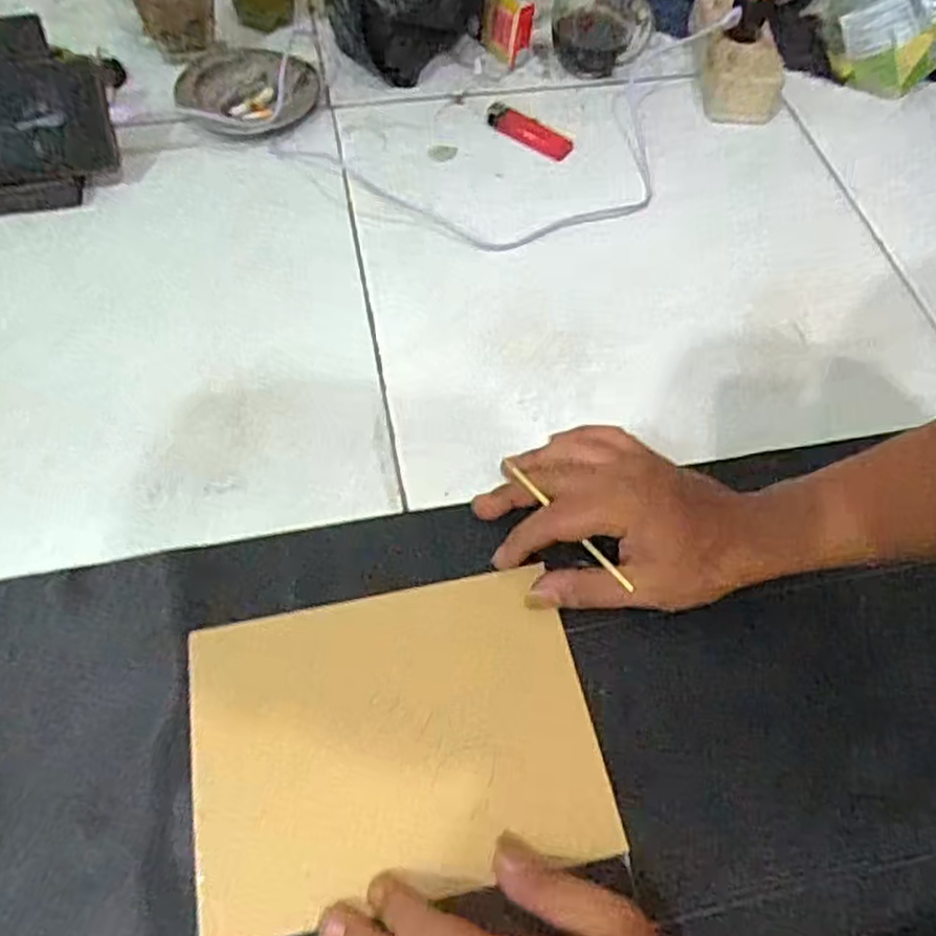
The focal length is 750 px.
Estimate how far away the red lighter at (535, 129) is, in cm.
62.7
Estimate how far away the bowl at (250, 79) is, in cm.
61.9
